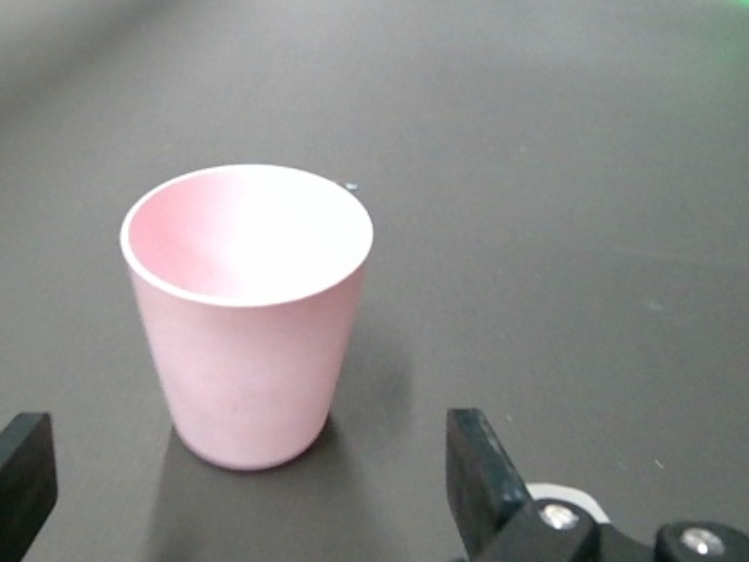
### From fingertips to the pink cup at (x=247, y=255), what's the distance? No need to be exact.
9 cm.

